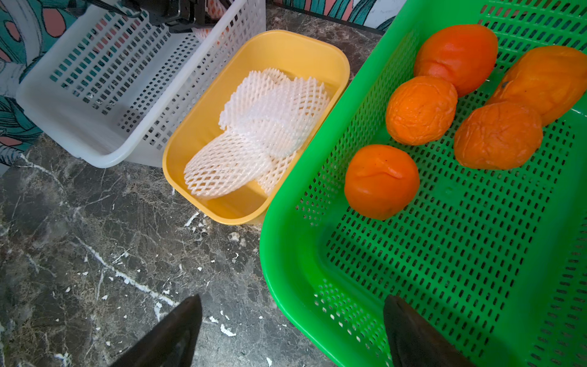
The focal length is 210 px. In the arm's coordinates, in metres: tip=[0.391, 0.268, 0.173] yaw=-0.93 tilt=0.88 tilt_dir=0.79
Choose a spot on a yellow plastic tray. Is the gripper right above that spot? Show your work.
Yellow plastic tray: pixel (302, 56)
Going straight down, the gripper lands at: (308, 296)
Offset right in the image ≈ -0.003 m
Offset up in the image ≈ 0.278 m
Image right, in the arm's axes = (cos(yaw), sin(yaw)) = (cos(-0.93), sin(-0.93)) = (0.598, -0.802)
Image up, in the arm's axes = (-sin(yaw), cos(yaw)) = (0.802, 0.598)
Move = offset right × image right + offset up × image up = -0.003 × (0.598, -0.802) + 0.278 × (0.802, 0.598) = (0.221, 0.169) m
New position = tip + move = (0.391, 0.268) + (0.221, 0.169) = (0.612, 0.437) m
Distance to move = √(0.221² + 0.169²) = 0.278 m
Lined up (within 0.02 m)? 0.278 ≥ 0.02, so no
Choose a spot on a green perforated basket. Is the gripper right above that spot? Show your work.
Green perforated basket: pixel (480, 254)
Going straight down, the gripper lands at: (308, 296)
Offset right in the image ≈ 0.174 m
Offset up in the image ≈ 0.035 m
Image right, in the arm's axes = (cos(yaw), sin(yaw)) = (cos(-0.93), sin(-0.93)) = (0.598, -0.802)
Image up, in the arm's axes = (-sin(yaw), cos(yaw)) = (0.802, 0.598)
Move = offset right × image right + offset up × image up = 0.174 × (0.598, -0.802) + 0.035 × (0.802, 0.598) = (0.132, -0.119) m
New position = tip + move = (0.391, 0.268) + (0.132, -0.119) = (0.523, 0.149) m
Distance to move = √(0.132² + (-0.119)²) = 0.178 m
Lined up (within 0.02 m)? 0.178 ≥ 0.02, so no
